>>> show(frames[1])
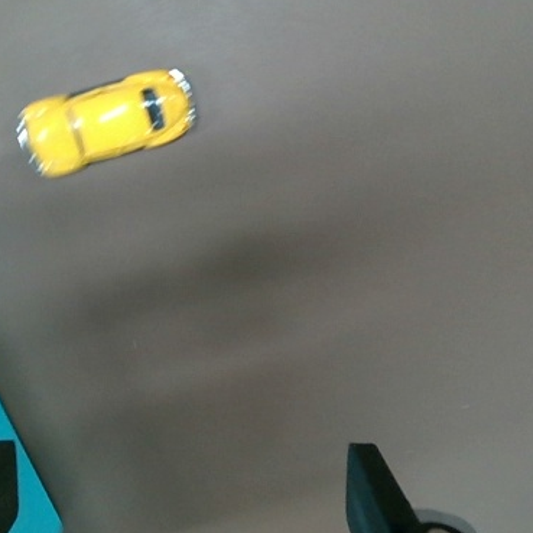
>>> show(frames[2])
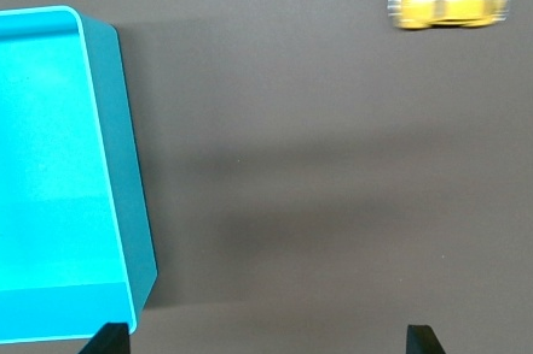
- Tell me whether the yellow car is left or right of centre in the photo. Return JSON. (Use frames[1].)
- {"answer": "left"}
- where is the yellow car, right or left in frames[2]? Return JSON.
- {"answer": "right"}
